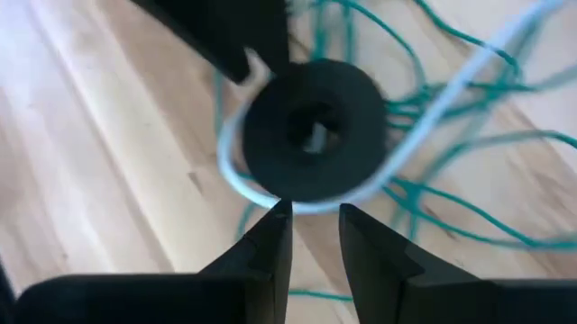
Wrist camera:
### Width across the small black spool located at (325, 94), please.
2.6 inches.

